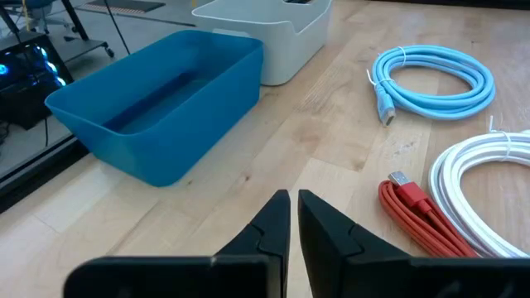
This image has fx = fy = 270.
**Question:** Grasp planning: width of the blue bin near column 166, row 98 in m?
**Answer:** 0.191 m

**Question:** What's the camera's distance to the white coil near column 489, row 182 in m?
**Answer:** 0.216 m

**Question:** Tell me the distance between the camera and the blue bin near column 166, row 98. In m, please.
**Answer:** 0.335 m

